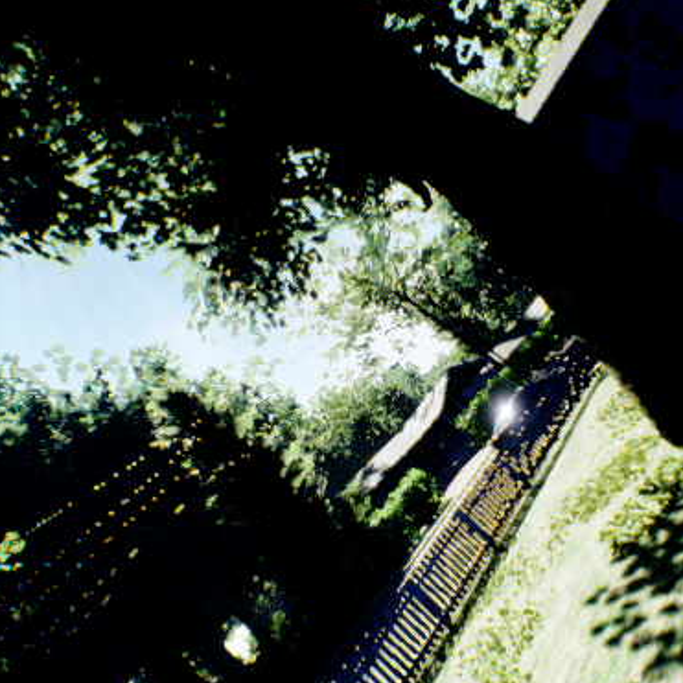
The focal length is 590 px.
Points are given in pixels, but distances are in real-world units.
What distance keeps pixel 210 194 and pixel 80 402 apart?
142 ft

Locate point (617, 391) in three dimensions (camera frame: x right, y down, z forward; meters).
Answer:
(7.17, 1.30, 14.48)

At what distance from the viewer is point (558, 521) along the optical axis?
1053cm

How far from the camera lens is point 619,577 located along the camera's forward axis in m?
6.55

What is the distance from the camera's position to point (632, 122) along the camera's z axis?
69.8 ft

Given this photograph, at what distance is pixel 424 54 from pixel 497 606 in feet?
42.8

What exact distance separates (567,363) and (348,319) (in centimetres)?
5650

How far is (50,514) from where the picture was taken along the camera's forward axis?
45459mm

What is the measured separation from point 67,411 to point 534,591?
48554 millimetres

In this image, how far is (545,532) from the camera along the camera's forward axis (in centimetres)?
1078

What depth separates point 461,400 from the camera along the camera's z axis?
60510 millimetres

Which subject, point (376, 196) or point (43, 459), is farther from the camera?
point (43, 459)

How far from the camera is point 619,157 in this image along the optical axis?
72.1 ft

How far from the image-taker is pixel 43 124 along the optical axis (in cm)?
1565

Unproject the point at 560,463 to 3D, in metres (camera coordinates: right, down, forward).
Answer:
(5.64, 3.13, 14.42)

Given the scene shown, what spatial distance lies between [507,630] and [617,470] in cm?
325

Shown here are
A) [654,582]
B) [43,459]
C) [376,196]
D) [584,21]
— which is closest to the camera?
[654,582]

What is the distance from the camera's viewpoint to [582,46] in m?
20.3

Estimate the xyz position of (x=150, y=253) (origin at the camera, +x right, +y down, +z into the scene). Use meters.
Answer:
(-4.21, -1.95, 13.88)

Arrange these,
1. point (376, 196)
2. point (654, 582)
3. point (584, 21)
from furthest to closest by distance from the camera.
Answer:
point (584, 21), point (376, 196), point (654, 582)

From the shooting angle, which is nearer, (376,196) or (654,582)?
(654,582)

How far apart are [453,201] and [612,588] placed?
581 cm

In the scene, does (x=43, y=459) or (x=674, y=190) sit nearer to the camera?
(x=674, y=190)
